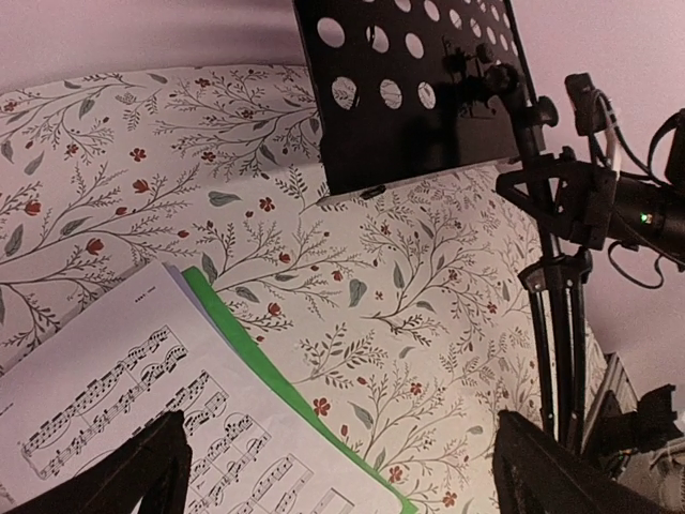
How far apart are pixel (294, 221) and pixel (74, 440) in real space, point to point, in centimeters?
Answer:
28.1
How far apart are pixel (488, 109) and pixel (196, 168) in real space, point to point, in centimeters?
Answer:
29.6
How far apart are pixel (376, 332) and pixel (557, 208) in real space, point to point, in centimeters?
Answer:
20.5
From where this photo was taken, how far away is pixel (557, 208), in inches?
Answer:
10.8
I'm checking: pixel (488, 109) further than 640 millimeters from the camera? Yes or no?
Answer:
no
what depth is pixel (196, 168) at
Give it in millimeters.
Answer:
340
